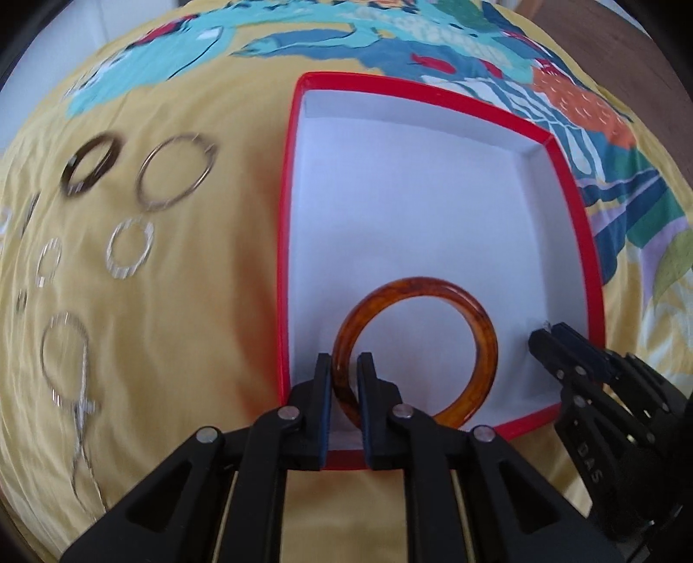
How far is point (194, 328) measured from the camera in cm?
11.7

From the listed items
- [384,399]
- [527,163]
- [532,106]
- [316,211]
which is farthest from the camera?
[532,106]

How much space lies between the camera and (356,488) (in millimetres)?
102

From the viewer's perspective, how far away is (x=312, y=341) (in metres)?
0.121

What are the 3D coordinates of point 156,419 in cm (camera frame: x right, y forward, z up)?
(-9.4, 9.9, -6.4)

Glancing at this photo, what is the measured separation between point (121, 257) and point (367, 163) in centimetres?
16.7

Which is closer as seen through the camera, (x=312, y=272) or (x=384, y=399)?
(x=384, y=399)

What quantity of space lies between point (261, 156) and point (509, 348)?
198 millimetres

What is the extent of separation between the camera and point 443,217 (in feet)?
0.483

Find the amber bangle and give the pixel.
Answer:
(485, 342)

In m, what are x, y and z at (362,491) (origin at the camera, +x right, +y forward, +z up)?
(0.009, 0.101, -0.095)

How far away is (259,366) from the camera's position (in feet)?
0.378

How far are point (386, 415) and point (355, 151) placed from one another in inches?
5.74

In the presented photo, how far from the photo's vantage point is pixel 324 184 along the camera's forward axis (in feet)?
0.467

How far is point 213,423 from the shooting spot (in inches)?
4.07

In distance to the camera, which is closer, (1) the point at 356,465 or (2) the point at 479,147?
(1) the point at 356,465

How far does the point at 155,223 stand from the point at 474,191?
210 mm

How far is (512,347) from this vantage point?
0.136 m
